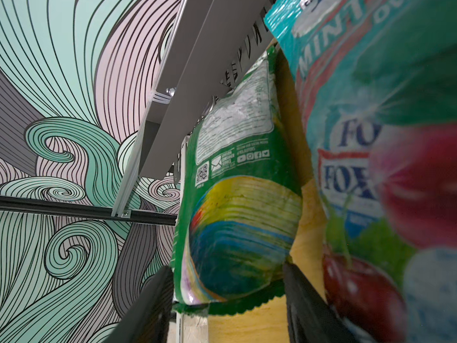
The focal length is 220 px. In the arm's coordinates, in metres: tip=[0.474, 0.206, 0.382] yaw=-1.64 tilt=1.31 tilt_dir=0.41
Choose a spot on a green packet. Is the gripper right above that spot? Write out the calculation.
Green packet: at (236, 216)
Where the gripper would land: (222, 276)
Offset right in the picture ≈ 0.016 m
Offset up in the picture ≈ 0.020 m
Picture right, in the arm's axes = (cos(yaw), sin(yaw)) = (cos(-1.64), sin(-1.64)) = (-0.069, -0.998)
Picture up, in the arm's axes = (-sin(yaw), cos(yaw)) = (0.998, -0.069)
Move = offset right × picture right + offset up × picture up = 0.016 × (-0.069, -0.998) + 0.020 × (0.998, -0.069) = (0.019, -0.017) m
Target = tip + move = (0.474, 0.206) + (0.019, -0.017) = (0.493, 0.189) m
Length of the move = √(0.019² + (-0.017)²) = 0.025 m
Lined up (within 0.02 m)? 0.025 ≥ 0.02, so no
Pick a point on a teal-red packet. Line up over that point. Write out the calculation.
Teal-red packet: at (411, 162)
Where the gripper would land: (222, 276)
Offset right in the picture ≈ 0.077 m
Offset up in the picture ≈ 0.015 m
Picture right, in the arm's axes = (cos(yaw), sin(yaw)) = (cos(-1.64), sin(-1.64)) = (-0.069, -0.998)
Picture up, in the arm's axes = (-sin(yaw), cos(yaw)) = (0.998, -0.069)
Move = offset right × picture right + offset up × picture up = 0.077 × (-0.069, -0.998) + 0.015 × (0.998, -0.069) = (0.010, -0.078) m
Target = tip + move = (0.474, 0.206) + (0.010, -0.078) = (0.484, 0.128) m
Length of the move = √(0.010² + (-0.078)²) = 0.079 m
Lined up to begin with (within 0.02 m)? 0.079 ≥ 0.02, so no
